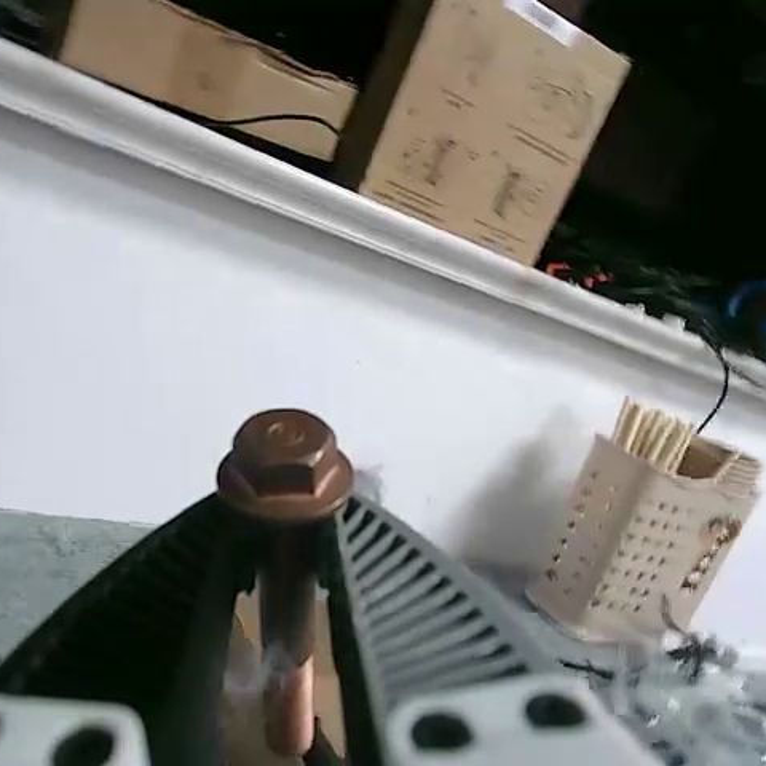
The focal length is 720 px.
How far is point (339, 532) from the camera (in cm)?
10.4
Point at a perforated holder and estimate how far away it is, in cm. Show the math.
Pixel: (643, 536)
Endpoints: (571, 504), (715, 571)
Size in pixels = sqrt((715 - 571)**2 + (571 - 504)**2) = 159 px
Real size ~ 13.8 cm
Depth = focal length * real size / size in pixels = 720 * 13.8 / 159 = 62.5 cm
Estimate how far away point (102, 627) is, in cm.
9.4
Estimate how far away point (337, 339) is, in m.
0.534
